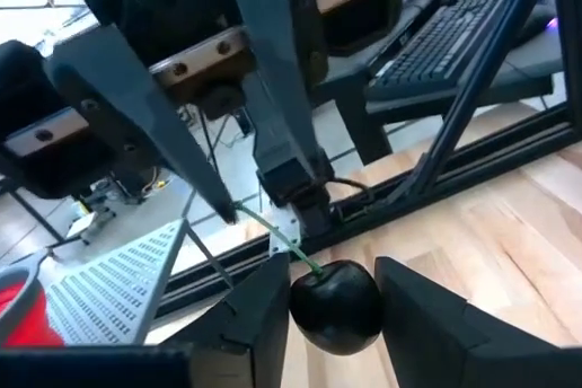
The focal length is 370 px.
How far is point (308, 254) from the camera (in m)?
0.512
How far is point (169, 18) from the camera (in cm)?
14.1
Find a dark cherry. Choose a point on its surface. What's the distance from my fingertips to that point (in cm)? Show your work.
Where the fingertips would meet: pixel (333, 270), depth ≈ 11.0 cm
Dark cherry: pixel (335, 297), depth ≈ 8.9 cm
Ahead = object depth - fingertip depth = 8.9 - 11.0 = -2.1 cm
Right of the fingertips ≈ -0.1 cm
Down from the fingertips ≈ 0.3 cm
Total distance = sqrt(ahead^2 + right^2 + down^2) = sqrt((-2.1)^2 + (-0.1)^2 + 0.3^2) = 2.1 cm
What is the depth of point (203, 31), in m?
0.148
